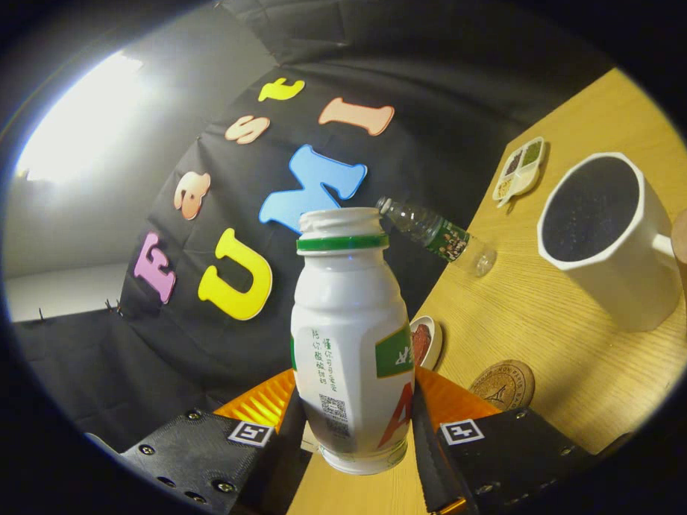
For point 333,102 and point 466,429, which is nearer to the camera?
point 466,429

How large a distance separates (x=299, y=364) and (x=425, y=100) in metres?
0.97

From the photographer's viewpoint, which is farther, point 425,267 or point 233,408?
point 425,267

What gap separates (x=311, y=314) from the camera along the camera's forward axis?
0.09m

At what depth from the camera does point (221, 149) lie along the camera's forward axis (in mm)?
869

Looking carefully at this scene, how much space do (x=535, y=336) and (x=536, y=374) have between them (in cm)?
5.0

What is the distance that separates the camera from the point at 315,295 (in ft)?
0.28

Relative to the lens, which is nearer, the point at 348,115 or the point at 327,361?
the point at 327,361

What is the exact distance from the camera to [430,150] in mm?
723

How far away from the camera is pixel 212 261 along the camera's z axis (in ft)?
2.83

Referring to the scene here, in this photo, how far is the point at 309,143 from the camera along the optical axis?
0.80 meters

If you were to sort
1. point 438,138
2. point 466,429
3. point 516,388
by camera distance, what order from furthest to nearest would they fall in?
1. point 438,138
2. point 516,388
3. point 466,429

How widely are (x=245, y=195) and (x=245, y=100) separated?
588 mm

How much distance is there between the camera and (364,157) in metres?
0.77

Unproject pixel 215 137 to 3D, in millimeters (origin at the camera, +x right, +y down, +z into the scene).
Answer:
(-590, -630, 874)

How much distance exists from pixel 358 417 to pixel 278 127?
103.9 cm

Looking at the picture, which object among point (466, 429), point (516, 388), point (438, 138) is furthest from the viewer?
point (438, 138)

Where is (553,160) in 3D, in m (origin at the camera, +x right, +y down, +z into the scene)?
(0.386, -0.221, 0.293)

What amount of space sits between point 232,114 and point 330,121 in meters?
0.51

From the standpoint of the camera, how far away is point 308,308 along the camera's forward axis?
0.09 metres

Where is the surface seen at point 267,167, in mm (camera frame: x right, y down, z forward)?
(-289, -388, 831)

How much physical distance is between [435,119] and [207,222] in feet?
3.17

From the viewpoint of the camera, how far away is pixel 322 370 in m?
0.09
